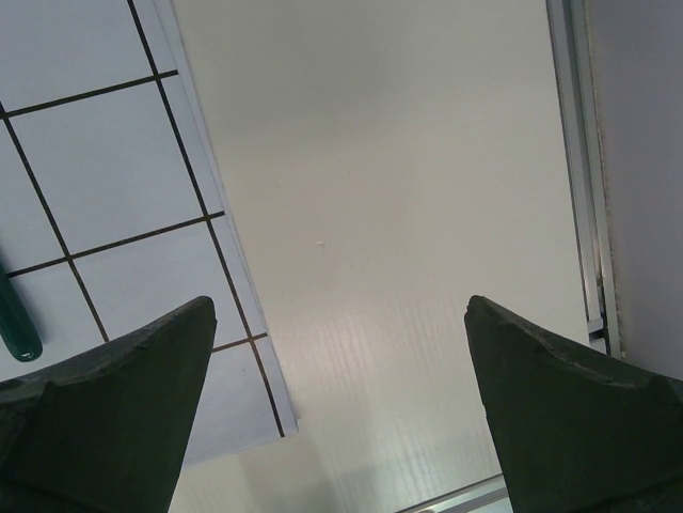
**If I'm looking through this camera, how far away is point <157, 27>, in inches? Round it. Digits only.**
9

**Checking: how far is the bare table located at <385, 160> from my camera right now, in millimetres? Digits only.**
264

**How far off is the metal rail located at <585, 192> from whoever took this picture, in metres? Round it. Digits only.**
0.30

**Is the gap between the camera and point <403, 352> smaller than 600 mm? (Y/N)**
Y

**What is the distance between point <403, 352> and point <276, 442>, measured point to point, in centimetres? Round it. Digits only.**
11

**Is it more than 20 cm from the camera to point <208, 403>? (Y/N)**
Y

